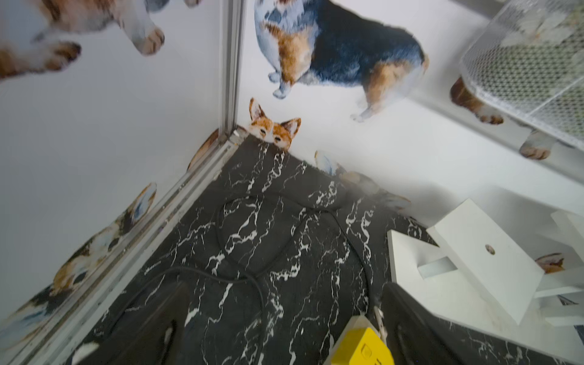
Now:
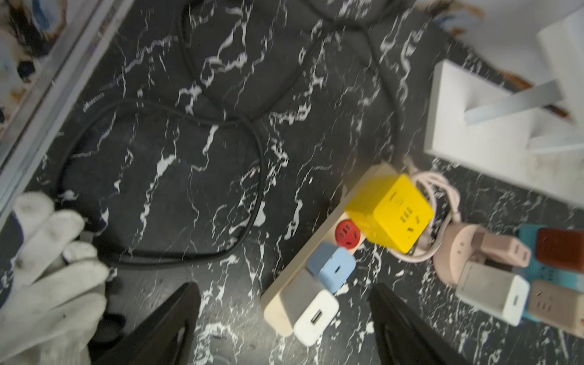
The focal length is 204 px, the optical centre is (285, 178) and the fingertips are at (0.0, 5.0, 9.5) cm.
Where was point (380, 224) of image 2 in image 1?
out of view
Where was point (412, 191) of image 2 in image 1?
[379, 342]
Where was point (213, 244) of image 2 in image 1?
out of view
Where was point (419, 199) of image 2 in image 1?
[385, 352]
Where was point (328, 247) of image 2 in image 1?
out of view
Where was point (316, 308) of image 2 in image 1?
out of view
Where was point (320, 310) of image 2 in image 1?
out of view
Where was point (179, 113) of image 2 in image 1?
[207, 274]
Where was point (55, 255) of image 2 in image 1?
out of view
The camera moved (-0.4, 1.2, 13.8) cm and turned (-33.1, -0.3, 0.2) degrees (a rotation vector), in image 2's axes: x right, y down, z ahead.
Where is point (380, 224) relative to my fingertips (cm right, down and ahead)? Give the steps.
Match in image 1: out of view, so can't triangulate
Estimated depth: about 20.6 cm
Right of the camera: about 9.6 cm
Down from the camera: about 4.3 cm
From the fingertips = (right, down, depth) - fingertips = (9.6, 4.3, 20.6) - (0.0, 5.0, 9.5) = (9.6, -0.7, 11.1) cm
Between the fingers? no
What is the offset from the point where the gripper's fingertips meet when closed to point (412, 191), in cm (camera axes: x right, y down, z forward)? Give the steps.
Match in image 1: (379, 342)
Lens distortion: small
With the camera's turn undone = (379, 342) rotated by (33.1, 0.3, -0.2) degrees = (360, 198)
Parallax in x = 360 - 412 = -52 px
Pixels from centre = 360 - 285 = 75 px
Depth = (focal length * move right - pixels from centre * move ahead) / parallax = (204 * (-0.4) - 75 * 13.8) / (-52) = (-81.6 - 1035) / (-52) = -1116.6 / (-52) = 21.5 cm
Right of the camera: about 13.4 cm
Down from the camera: about 1.2 cm
From the fingertips = (right, down, depth) - fingertips = (13.4, 1.2, 21.5) - (0.0, 5.0, 9.5) = (13.4, -3.8, 12.0) cm
Between the fingers? no
